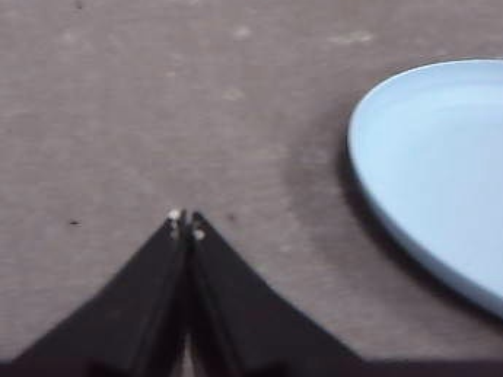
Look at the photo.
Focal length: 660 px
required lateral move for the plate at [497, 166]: Right.
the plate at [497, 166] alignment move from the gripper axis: Right: 6.3 inches, down: 3.1 inches.
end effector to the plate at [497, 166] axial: 7.5 inches.
